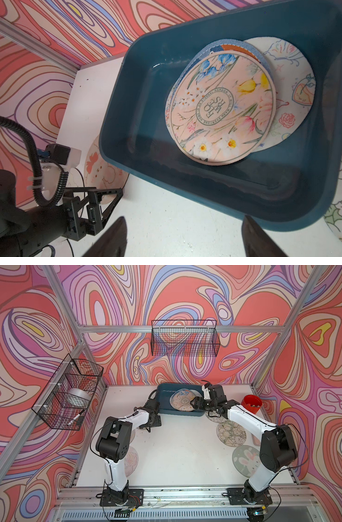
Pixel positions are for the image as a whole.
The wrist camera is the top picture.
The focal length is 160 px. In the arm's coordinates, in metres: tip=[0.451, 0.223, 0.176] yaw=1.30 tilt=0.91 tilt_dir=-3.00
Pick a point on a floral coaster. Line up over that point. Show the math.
Floral coaster: pixel (220, 108)
Going straight down, the gripper lands at: (225, 212)
Gap right in the picture: about -0.005 m
Gap up in the picture: about 0.138 m
Picture right, in the arm's axes = (cos(yaw), sin(yaw)) = (cos(1.30), sin(1.30)) = (0.267, 0.964)
Picture up, in the arm's axes = (-sin(yaw), cos(yaw)) = (-0.964, 0.267)
Move = gap right * picture right + gap up * picture up = -0.005 * (0.267, 0.964) + 0.138 * (-0.964, 0.267) = (-0.134, 0.032) m
Target = tip + move = (0.451, 0.223) + (-0.134, 0.032) = (0.317, 0.255) m
Distance to move = sqrt((-0.134)^2 + 0.032^2) = 0.138 m
Already lined up (within 0.02 m)? 0.138 >= 0.02, so no
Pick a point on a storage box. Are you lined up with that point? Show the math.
Storage box: pixel (138, 131)
Going straight down, the gripper lands at: (225, 212)
Gap right in the picture: about -0.200 m
Gap up in the picture: about 0.142 m
Picture right, in the arm's axes = (cos(yaw), sin(yaw)) = (cos(1.30), sin(1.30)) = (0.267, 0.964)
Picture up, in the arm's axes = (-sin(yaw), cos(yaw)) = (-0.964, 0.267)
Move = gap right * picture right + gap up * picture up = -0.200 * (0.267, 0.964) + 0.142 * (-0.964, 0.267) = (-0.190, -0.155) m
Target = tip + move = (0.451, 0.223) + (-0.190, -0.155) = (0.261, 0.068) m
Distance to move = sqrt((-0.190)^2 + (-0.155)^2) = 0.245 m
Lined up (within 0.02 m)? 0.245 >= 0.02, so no
